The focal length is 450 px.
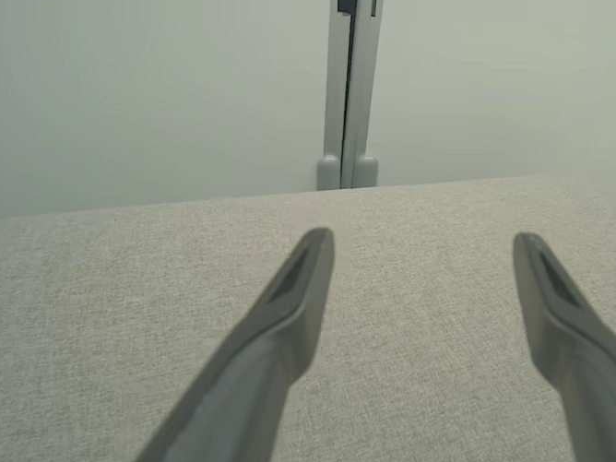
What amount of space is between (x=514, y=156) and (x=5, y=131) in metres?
0.82

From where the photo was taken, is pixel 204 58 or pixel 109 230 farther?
pixel 204 58

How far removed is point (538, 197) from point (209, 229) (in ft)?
1.03

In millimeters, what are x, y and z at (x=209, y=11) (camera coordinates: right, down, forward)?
(-127, -290, 620)

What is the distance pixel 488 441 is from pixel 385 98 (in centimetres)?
62.0

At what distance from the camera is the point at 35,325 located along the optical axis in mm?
276

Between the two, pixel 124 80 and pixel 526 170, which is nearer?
pixel 124 80

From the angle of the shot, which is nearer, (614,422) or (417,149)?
(614,422)

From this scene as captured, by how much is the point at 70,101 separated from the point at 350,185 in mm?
424

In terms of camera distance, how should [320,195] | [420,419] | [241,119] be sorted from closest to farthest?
1. [420,419]
2. [320,195]
3. [241,119]

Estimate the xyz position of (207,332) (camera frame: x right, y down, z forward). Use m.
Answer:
(-0.054, 0.057, 0.270)

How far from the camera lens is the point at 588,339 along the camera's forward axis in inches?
2.66

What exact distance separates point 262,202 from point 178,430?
0.35 metres

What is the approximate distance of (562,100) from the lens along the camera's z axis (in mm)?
791

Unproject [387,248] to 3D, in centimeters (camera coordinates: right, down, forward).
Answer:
(6.0, 1.3, 33.9)

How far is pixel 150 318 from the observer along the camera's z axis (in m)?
0.28

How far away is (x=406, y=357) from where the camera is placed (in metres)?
0.25

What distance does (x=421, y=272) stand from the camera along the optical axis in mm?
314

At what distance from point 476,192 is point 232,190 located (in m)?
0.45

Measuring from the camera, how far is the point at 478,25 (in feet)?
2.26

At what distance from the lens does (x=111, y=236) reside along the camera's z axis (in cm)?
35.6

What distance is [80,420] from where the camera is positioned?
0.747 feet

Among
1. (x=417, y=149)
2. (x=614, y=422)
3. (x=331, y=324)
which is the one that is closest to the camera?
(x=614, y=422)
